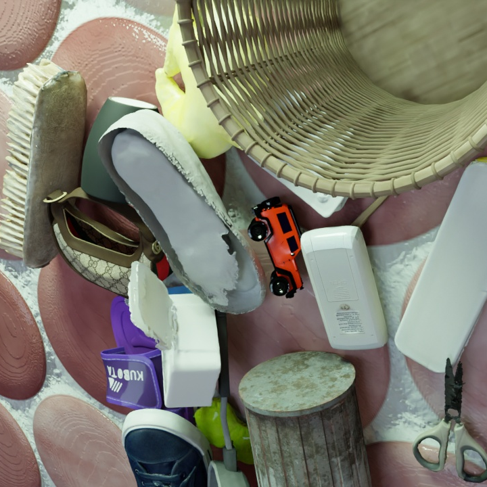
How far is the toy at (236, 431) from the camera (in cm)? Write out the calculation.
Edge pixels: (207, 406), (251, 464)
True size parallel to the image plane ~ 9.2 cm
Size in the image = sqrt((251 - 207)**2 + (464 - 406)**2) = 73 px
Focal length ~ 620 px
Distance from the camera = focal length * true size / size in the image = 620 * 9.2 / 73 = 78.1 cm
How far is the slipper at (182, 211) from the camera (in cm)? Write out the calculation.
Edge pixels: (121, 117), (250, 312)
True size parallel to the image plane ~ 23.9 cm
Size in the image = sqrt((250 - 121)**2 + (312 - 117)**2) = 234 px
Distance from the camera = focal length * true size / size in the image = 620 * 23.9 / 234 = 63.3 cm
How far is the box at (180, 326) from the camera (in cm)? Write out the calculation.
Edge pixels: (149, 267), (166, 406)
True size parallel to the image plane ~ 15.2 cm
Size in the image = sqrt((166 - 149)**2 + (406 - 267)**2) = 140 px
Distance from the camera = focal length * true size / size in the image = 620 * 15.2 / 140 = 67.3 cm
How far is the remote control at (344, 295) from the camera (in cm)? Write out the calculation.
Edge pixels: (328, 227), (360, 350)
True size parallel to the image plane ~ 12.5 cm
Size in the image = sqrt((360 - 328)**2 + (350 - 227)**2) = 127 px
Distance from the camera = focal length * true size / size in the image = 620 * 12.5 / 127 = 61.0 cm
